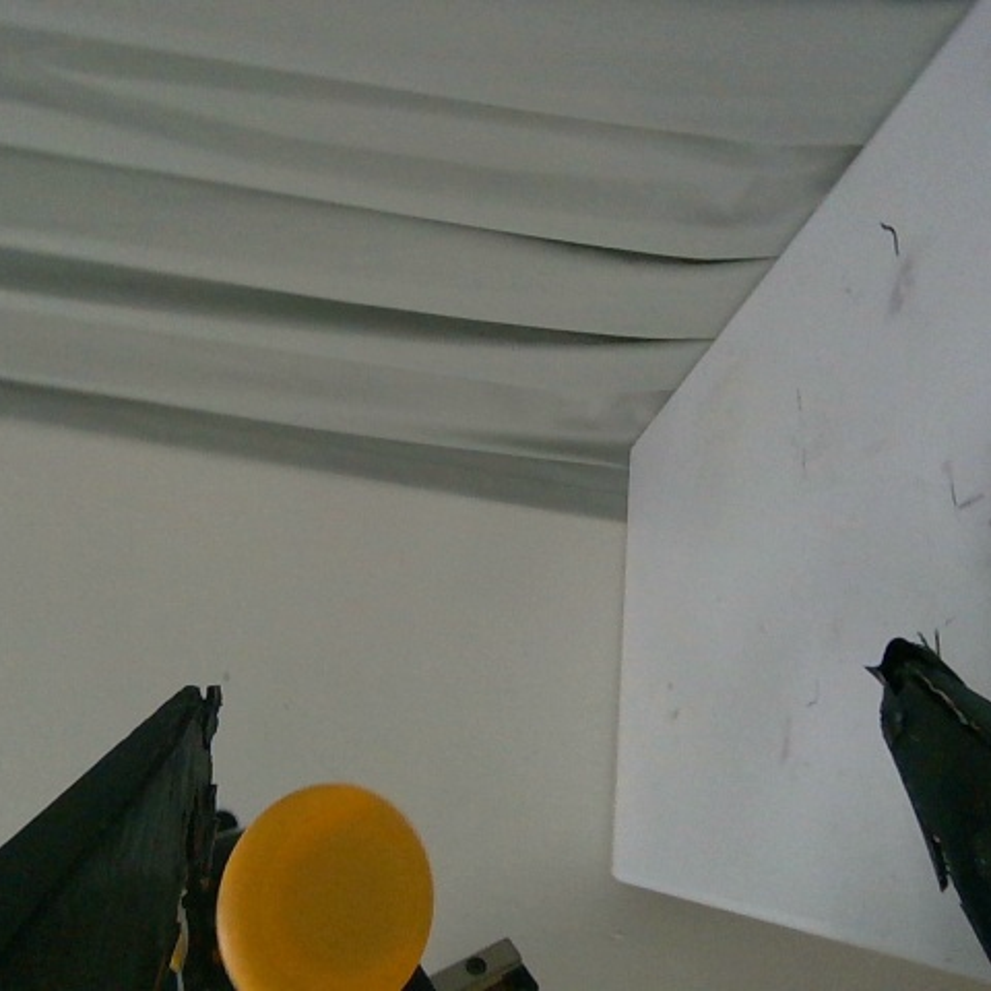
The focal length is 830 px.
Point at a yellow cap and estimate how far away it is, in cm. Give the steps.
Pixel: (325, 907)
Edges: (221, 887), (430, 887)
Span in the image = 430 − 221 = 209 px
True span ≈ 3.7 cm
Depth = focal length × true span ÷ span in the image = 830 × 3.7 ÷ 209 = 14.7 cm
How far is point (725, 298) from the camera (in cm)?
67.7
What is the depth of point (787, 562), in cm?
56.7
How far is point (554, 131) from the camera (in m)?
0.512
